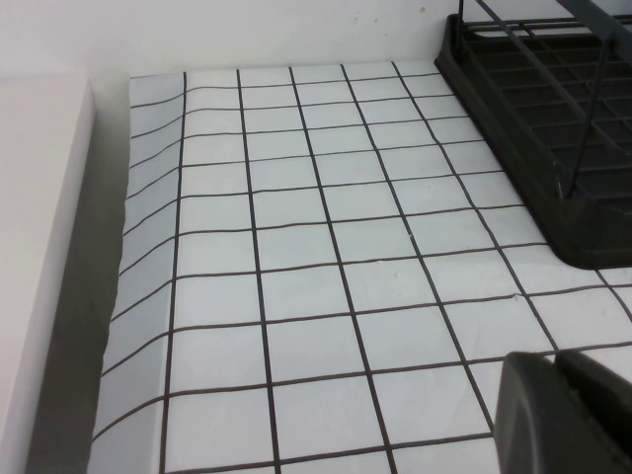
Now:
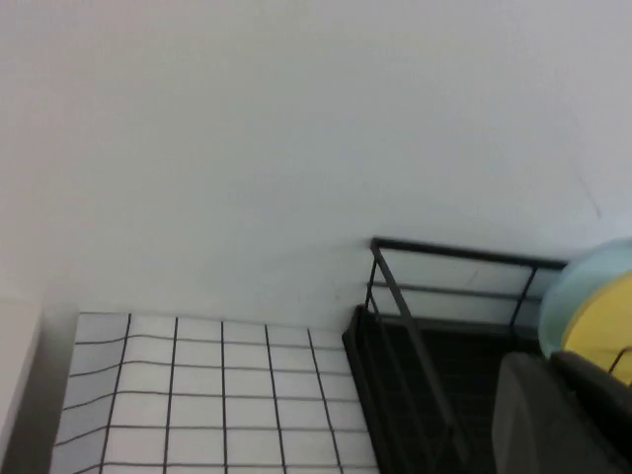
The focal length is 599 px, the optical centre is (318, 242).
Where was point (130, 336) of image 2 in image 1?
[189, 90]
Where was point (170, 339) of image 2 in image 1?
[234, 88]
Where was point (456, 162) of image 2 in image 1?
out of view
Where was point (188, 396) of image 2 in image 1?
[264, 133]
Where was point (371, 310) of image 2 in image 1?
[468, 20]
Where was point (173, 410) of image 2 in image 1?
[250, 146]
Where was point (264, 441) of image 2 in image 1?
[360, 162]
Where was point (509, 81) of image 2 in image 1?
out of view
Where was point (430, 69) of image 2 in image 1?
out of view
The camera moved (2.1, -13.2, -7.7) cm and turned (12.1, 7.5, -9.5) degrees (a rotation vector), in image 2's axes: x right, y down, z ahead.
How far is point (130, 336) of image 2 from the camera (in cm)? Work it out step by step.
In image 1: (189, 90)
Lens distortion: small
With the camera's turn undone = (189, 90) rotated by (-12.1, -7.5, 9.5) degrees = (127, 191)
Disparity in y = 191 - 336 = -145 px
Pixels from centre = 191 - 242 = -51 px
Depth = (focal length × move down - pixels from centre × move ahead) / disparity = (599 × (-13.2) - (-51) × (-7.7)) / (-145) = (-7906.8 - 392.7) / (-145) = -8299.5 / (-145) = 57.2 cm
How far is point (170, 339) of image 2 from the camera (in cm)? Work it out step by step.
In image 1: (234, 88)
Lens distortion: small
With the camera's turn undone = (234, 88) rotated by (-12.1, -7.5, 9.5) degrees = (173, 197)
Disparity in y = 197 - 339 = -142 px
Pixels from centre = 197 - 242 = -45 px
Depth = (focal length × move down - pixels from centre × move ahead) / disparity = (599 × (-13.2) - (-45) × (-7.7)) / (-142) = (-7906.8 - 346.5) / (-142) = -8253.3 / (-142) = 58.1 cm
